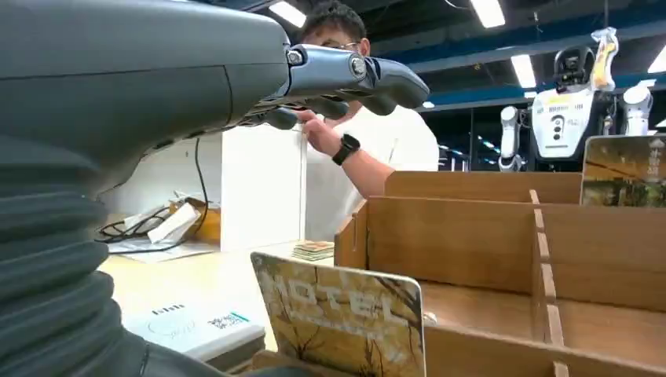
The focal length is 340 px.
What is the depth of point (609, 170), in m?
0.162
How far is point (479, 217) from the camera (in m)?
0.192
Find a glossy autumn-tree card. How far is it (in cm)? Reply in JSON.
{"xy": [625, 159], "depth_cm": 15.7}
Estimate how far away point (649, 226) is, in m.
0.156
